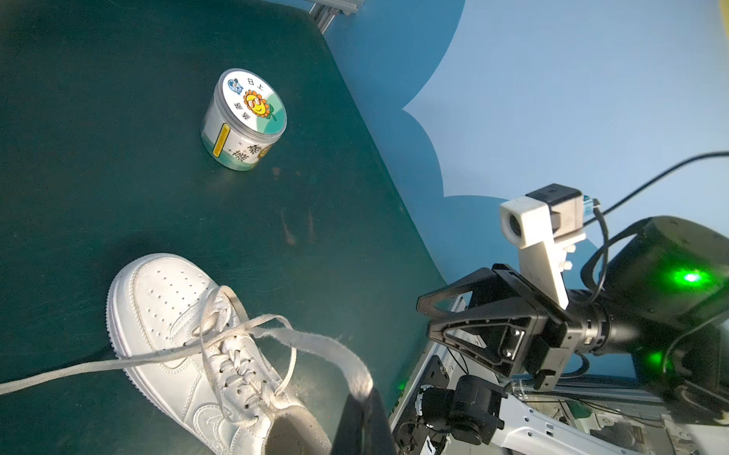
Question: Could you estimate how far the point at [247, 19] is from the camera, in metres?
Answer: 0.472 metres

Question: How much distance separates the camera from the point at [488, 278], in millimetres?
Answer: 246 millimetres

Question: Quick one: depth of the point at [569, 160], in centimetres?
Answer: 49.8 centimetres

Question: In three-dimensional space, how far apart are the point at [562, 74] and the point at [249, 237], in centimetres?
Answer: 56.5 centimetres

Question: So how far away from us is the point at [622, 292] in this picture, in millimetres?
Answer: 220 millimetres

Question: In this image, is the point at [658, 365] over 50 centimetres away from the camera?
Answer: no

